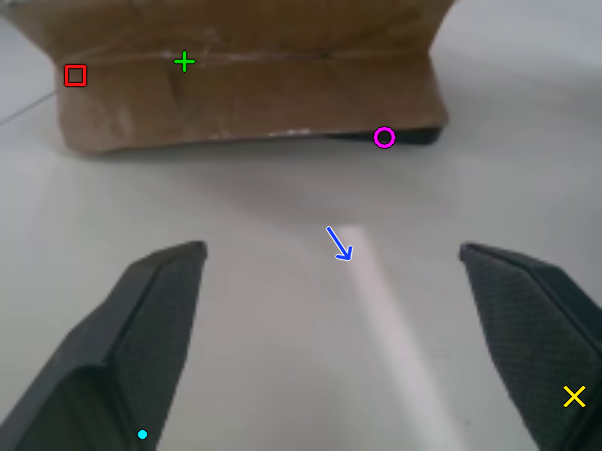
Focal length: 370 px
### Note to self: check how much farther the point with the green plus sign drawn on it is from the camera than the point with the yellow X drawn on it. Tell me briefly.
0.131 metres farther.

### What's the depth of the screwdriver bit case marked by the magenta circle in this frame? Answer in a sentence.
It's 0.217 metres away.

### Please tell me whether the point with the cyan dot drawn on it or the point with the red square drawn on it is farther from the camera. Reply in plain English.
Looks like the point with the red square drawn on it.

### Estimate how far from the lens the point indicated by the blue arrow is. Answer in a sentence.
That's 0.171 metres.

